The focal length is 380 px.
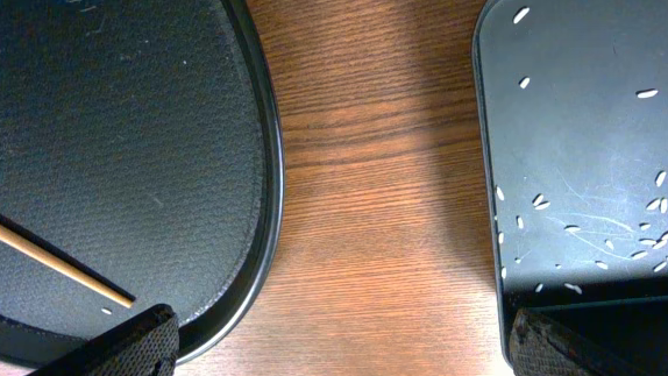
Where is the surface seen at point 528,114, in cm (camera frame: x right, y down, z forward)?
(8.9, -3.3, 16.9)

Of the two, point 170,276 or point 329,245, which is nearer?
point 329,245

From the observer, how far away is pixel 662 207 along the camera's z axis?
0.177 meters

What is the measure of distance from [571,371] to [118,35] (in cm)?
21.5

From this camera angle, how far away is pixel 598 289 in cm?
20.1

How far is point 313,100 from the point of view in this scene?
185mm

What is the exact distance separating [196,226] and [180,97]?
76 millimetres

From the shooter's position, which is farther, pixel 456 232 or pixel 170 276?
pixel 170 276

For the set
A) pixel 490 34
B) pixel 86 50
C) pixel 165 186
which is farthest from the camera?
pixel 165 186

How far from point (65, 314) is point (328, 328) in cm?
19.6

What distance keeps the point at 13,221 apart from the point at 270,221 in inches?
7.11

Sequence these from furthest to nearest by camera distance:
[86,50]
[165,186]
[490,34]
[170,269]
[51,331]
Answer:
[51,331] → [170,269] → [165,186] → [86,50] → [490,34]

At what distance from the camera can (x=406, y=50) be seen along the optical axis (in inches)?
6.62

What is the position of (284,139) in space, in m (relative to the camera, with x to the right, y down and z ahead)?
(-0.025, -0.025, 0.196)

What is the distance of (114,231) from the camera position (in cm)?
23.7

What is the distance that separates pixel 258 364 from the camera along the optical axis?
27.5 cm

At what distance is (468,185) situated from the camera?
0.191 meters

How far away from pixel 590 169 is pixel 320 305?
168mm

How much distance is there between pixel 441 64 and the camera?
6.63 inches

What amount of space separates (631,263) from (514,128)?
10.0cm

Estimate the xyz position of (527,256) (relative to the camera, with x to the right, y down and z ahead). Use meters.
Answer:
(0.104, 0.037, 0.200)

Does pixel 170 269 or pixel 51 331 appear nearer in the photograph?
pixel 170 269

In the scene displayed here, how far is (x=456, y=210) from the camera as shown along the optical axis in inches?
7.77
